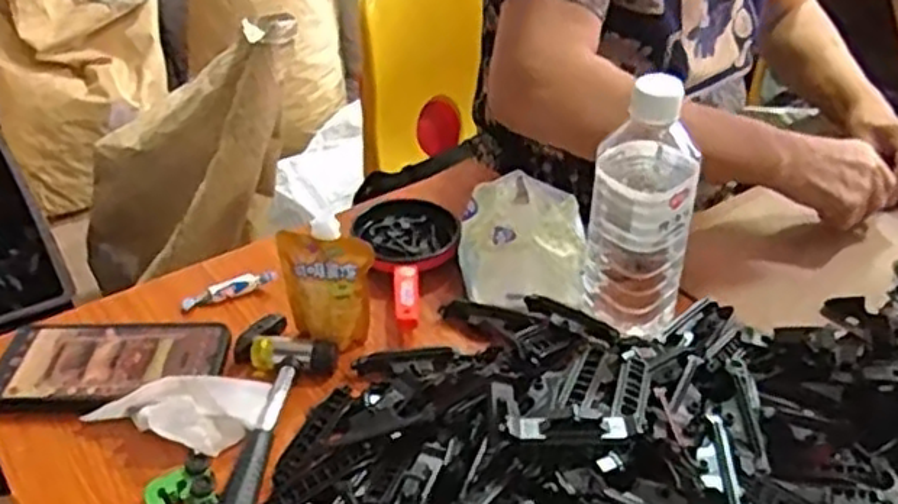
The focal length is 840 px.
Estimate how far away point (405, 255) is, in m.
0.684
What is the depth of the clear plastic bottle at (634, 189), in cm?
59.5
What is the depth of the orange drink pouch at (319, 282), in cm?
62.8
